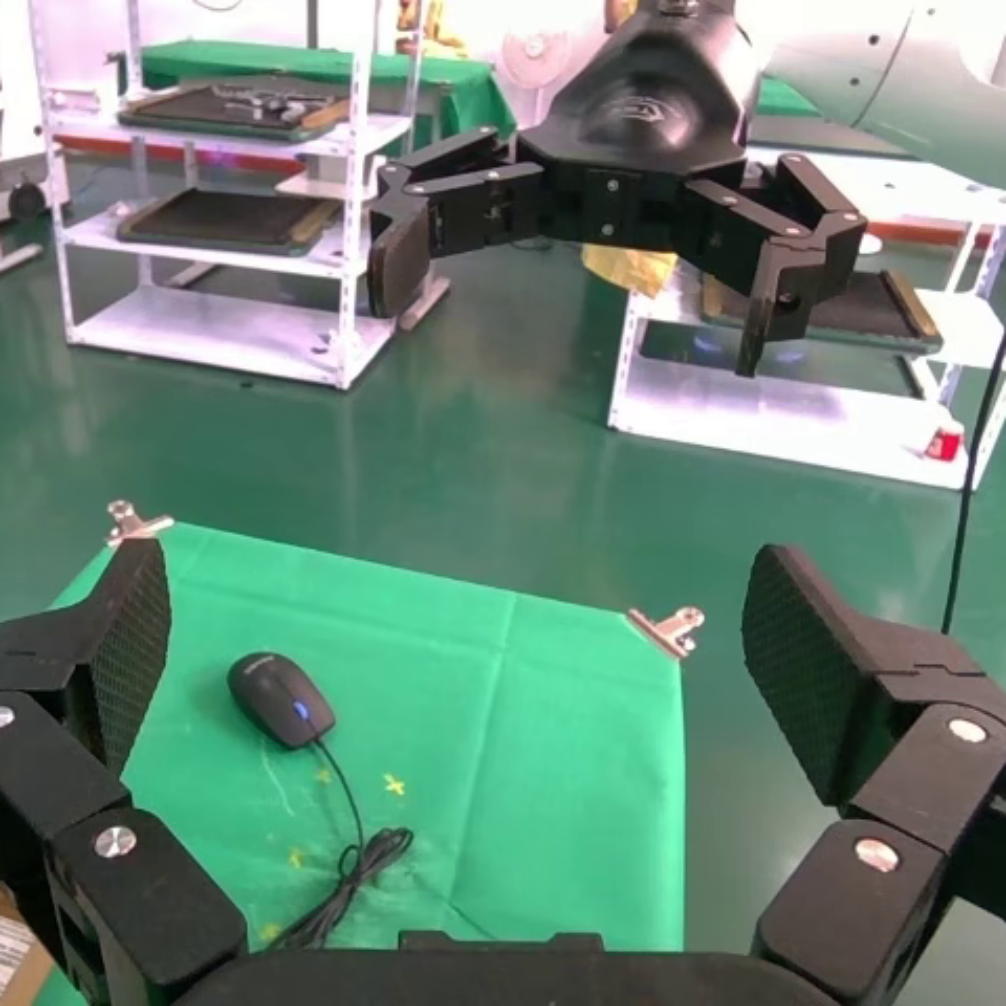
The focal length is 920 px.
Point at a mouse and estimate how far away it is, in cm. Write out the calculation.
Location: (277, 696)
Edge pixels: (248, 657), (311, 741)
Apparent size = sqrt((311 - 248)^2 + (741 - 657)^2) = 105 px
Real size: about 8.6 cm
Depth = focal length * real size / apparent size = 920 * 8.6 / 105 = 75.4 cm
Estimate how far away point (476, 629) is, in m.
0.870
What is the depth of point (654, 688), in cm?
81.9
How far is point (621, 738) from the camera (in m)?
0.764
